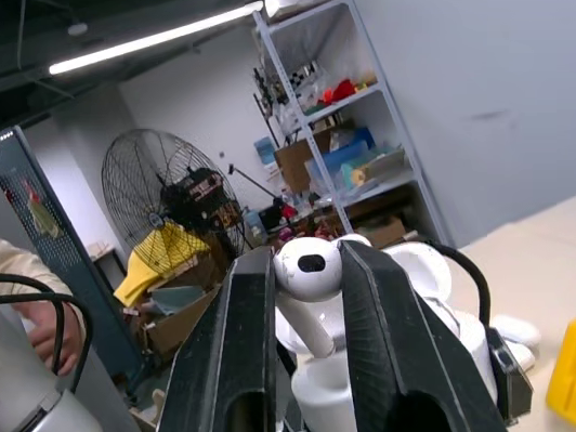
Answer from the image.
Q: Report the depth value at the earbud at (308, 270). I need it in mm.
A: Approximately 98 mm.
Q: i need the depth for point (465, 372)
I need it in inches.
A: About 2.5 in from the camera.
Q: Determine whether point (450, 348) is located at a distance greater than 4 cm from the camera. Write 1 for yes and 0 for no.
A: 1
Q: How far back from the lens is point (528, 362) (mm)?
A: Point (528, 362) sits about 402 mm away.
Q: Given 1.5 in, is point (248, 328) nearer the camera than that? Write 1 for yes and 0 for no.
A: 0
